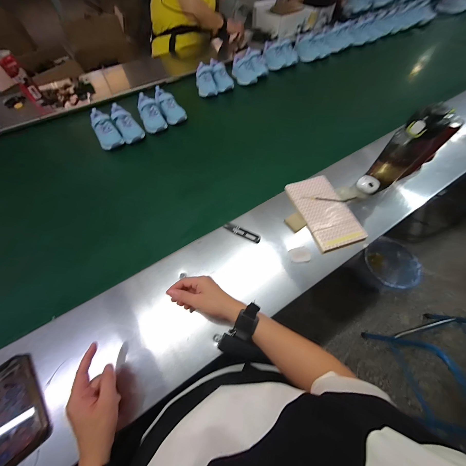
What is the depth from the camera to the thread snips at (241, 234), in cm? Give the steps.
Edges: (224, 224), (260, 240)
Physical size parallel to the image plane ≈ 9.9 cm
Size in pixels = √((260 - 224)² + (240 - 224)²) = 39 px
Focal length ≈ 200 px
Distance = focal length × physical size / size in pixels = 200 × 9.9 / 39 = 50.8 cm
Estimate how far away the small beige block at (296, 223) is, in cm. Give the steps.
Edges: (290, 215), (300, 229)
Physical size parallel to the image plane ≈ 4.6 cm
Size in pixels = √((300 - 290)² + (229 - 215)²) = 17 px
Distance = focal length × physical size / size in pixels = 200 × 4.6 / 17 = 54.1 cm
